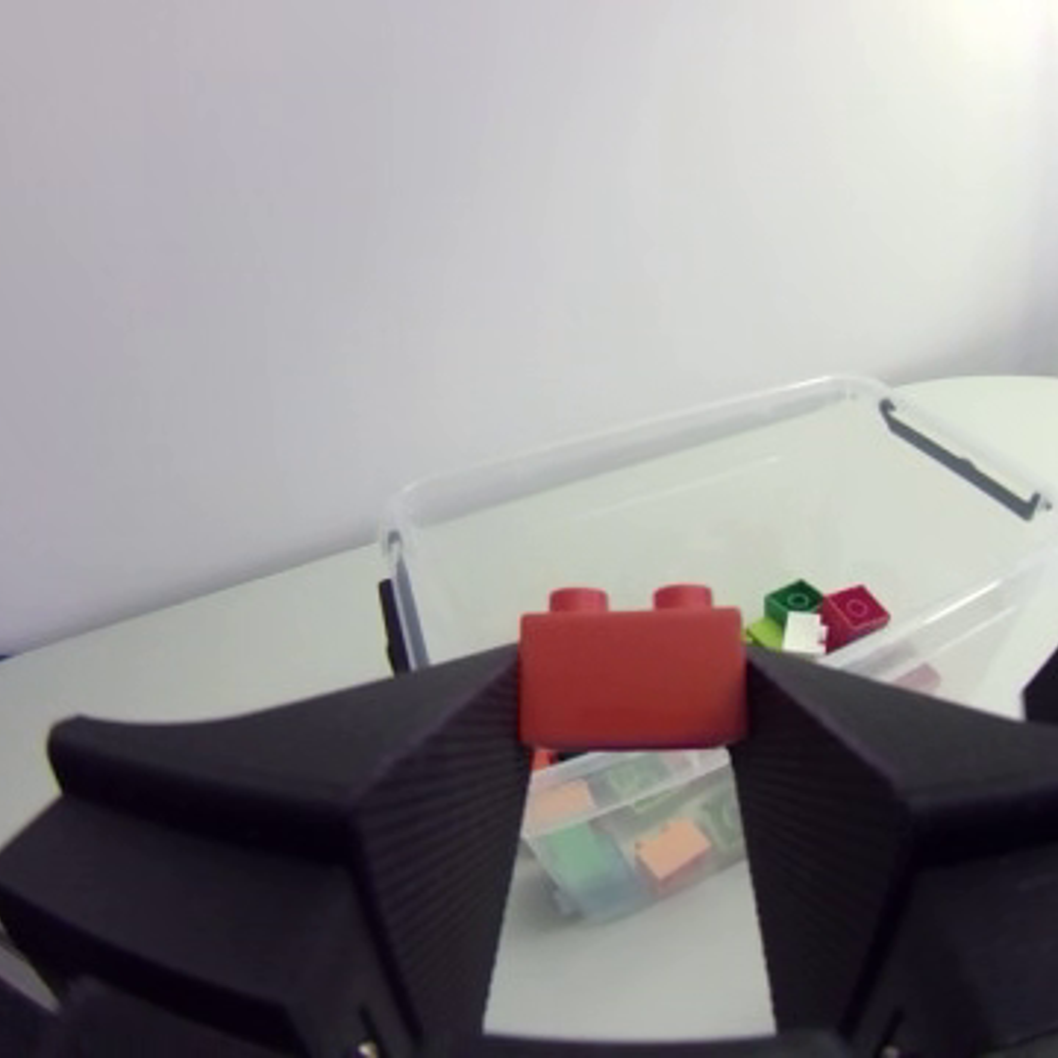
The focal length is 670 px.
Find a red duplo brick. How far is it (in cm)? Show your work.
Location: (630, 671)
Edge pixels: (630, 613), (634, 749)
Apparent size = √((634 − 630)² + (749 − 613)²) = 136 px
True size ≈ 2.0 cm
Distance from the camera = focal length × true size ÷ apparent size = 670 × 2.0 ÷ 136 = 9.9 cm
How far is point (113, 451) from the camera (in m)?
0.431
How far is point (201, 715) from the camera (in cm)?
39.5
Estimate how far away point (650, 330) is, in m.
0.618
